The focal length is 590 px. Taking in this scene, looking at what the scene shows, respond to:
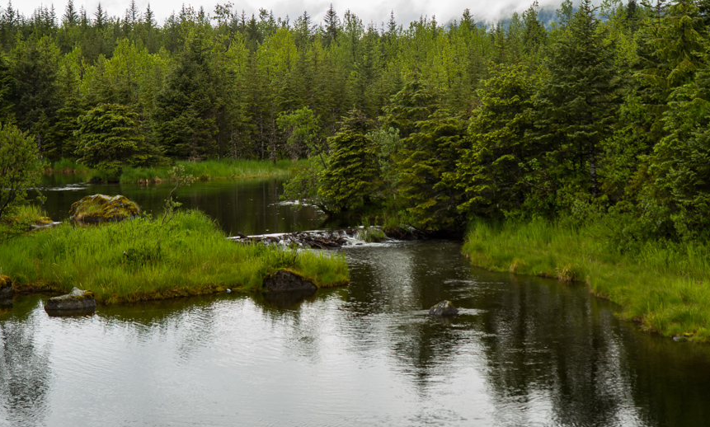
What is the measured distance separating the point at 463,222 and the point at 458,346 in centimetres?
1773

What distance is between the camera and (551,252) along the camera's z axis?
23.2 metres

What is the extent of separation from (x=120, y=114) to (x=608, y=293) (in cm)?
6454

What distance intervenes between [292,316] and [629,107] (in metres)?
15.5

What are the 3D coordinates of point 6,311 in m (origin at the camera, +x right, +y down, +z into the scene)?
(-10.16, 2.85, 17.03)

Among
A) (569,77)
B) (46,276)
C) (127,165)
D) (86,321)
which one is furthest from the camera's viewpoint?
(127,165)

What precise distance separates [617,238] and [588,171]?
5.82 meters

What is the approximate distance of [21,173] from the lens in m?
20.7

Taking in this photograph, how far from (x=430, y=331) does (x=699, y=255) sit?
9.02 m

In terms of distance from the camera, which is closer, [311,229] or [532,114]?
[532,114]

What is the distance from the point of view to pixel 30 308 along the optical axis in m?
17.3

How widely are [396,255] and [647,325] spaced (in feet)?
42.8

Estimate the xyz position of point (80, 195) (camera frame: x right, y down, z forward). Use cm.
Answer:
(-2311, -149, 4936)

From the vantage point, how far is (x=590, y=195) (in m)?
25.8

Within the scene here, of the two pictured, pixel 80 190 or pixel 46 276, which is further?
pixel 80 190

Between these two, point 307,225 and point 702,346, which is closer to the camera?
point 702,346

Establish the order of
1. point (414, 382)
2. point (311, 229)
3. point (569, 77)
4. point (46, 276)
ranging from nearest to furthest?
point (414, 382)
point (46, 276)
point (569, 77)
point (311, 229)

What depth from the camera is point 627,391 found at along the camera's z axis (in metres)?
11.4

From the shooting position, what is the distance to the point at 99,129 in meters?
68.8

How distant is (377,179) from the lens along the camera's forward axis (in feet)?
118

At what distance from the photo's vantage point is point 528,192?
28791 millimetres

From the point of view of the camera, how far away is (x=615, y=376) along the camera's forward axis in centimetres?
1226

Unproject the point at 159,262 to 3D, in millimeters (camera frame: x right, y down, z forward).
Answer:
(-6665, 1675, 19969)
